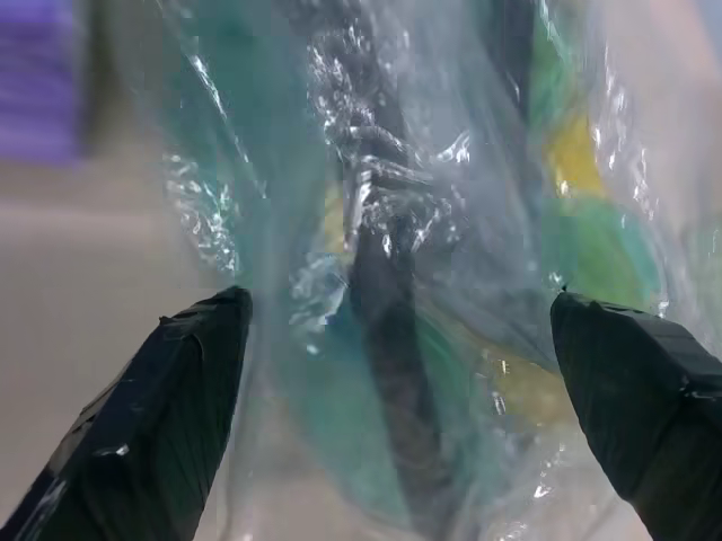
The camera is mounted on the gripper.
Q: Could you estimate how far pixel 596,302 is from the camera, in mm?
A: approximately 86 mm
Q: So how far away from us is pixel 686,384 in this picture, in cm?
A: approximately 6.2 cm
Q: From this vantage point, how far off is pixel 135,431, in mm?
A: approximately 57 mm
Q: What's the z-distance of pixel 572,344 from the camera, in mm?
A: approximately 92 mm
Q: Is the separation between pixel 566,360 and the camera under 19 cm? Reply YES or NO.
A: YES
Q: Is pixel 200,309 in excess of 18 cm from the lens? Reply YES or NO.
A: NO
